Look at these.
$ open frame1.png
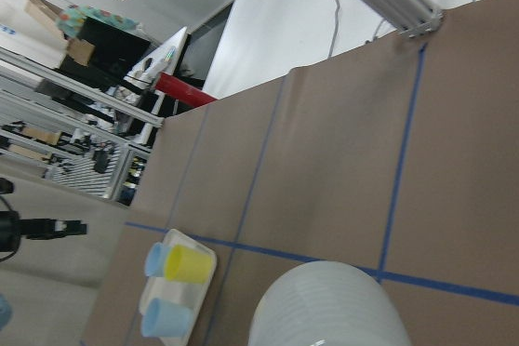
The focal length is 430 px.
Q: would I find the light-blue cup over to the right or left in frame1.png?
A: left
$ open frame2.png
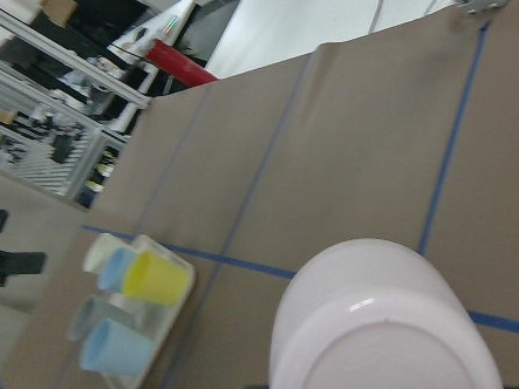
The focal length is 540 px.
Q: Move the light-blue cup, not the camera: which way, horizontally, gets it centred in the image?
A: right
